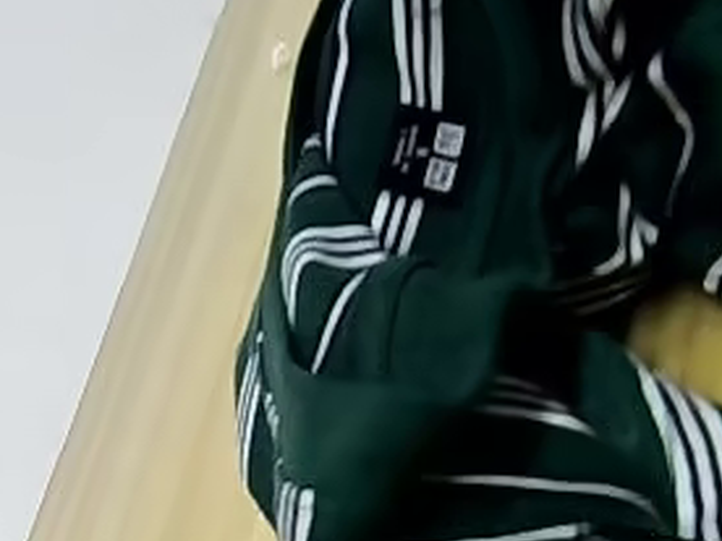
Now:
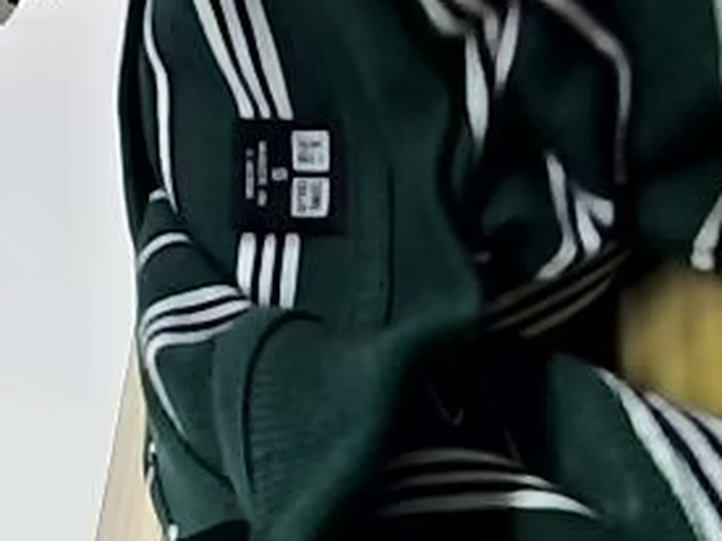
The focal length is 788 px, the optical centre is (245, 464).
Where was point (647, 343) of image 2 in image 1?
[655, 340]
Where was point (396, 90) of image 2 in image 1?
[531, 118]
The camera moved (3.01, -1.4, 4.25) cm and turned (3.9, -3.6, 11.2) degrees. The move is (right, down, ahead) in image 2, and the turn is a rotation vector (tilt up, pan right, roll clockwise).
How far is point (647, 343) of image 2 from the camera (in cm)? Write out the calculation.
In image 1: (655, 340)
Lens distortion: small
Without the rotation = (655, 340) rotated by (-3.9, 3.6, -11.2) degrees = (687, 307)
Disparity in x = 687 − 647 = 40 px
Pixels from centre = 687 − 245 = 442 px
Depth = (focal length × move right − pixels from centre × move ahead) / disparity = (788 × 3.01 − 442 × 4.25) / 40 = (2371.88 − 1878.5) / 40 = 493.38 / 40 = 12.3 cm
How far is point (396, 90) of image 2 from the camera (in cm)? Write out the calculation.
In image 1: (531, 118)
Lens distortion: small
Without the rotation = (531, 118) rotated by (-3.9, 3.6, -11.2) degrees = (511, 120)
Disparity in x = 511 − 396 = 115 px
Pixels from centre = 511 − 245 = 266 px
Depth = (focal length × move right − pixels from centre × move ahead) / disparity = (788 × 3.01 − 266 × 4.25) / 115 = (2371.88 − 1130.5) / 115 = 1241.38 / 115 = 10.8 cm
